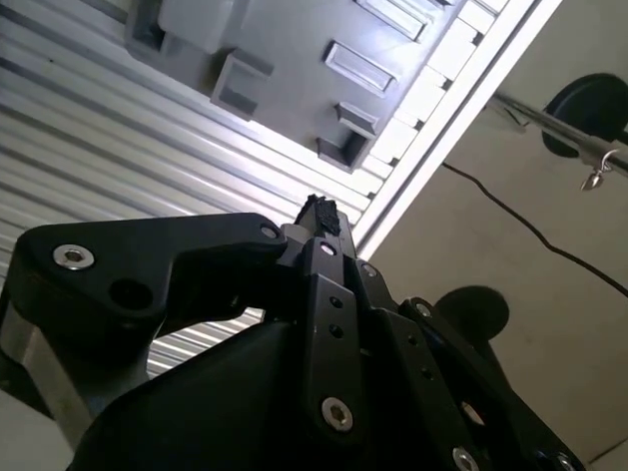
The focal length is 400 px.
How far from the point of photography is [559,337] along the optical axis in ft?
5.456

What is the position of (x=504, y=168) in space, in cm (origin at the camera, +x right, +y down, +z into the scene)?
(59.4, -21.0, 122.7)

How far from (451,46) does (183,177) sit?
0.855 feet

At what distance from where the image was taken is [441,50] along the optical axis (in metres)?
0.317

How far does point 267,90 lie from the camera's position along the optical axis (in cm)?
32.5

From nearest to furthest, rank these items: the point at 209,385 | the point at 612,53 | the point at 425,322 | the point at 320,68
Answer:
the point at 209,385 → the point at 425,322 → the point at 320,68 → the point at 612,53

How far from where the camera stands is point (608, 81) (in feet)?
3.510

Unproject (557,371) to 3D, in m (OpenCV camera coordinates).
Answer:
(1.104, 0.618, 1.779)

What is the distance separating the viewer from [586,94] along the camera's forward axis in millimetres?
1083

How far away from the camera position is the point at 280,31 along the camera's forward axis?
11.89 inches

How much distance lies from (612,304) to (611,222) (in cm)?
42.4

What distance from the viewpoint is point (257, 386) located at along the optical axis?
6.9cm

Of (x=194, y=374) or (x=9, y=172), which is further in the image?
(x=9, y=172)

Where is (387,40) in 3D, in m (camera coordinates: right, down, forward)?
(0.057, -0.151, 0.305)

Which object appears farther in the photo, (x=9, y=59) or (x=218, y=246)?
(x=9, y=59)

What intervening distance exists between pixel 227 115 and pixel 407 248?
43.95 inches

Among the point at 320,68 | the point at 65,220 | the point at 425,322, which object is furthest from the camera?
the point at 65,220

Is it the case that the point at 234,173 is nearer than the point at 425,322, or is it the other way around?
the point at 425,322

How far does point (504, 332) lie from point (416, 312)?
68.48 inches

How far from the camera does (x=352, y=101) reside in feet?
1.083

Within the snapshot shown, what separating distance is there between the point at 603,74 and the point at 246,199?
116.4cm

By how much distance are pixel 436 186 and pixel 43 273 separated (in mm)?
1273

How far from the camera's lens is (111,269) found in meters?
0.071
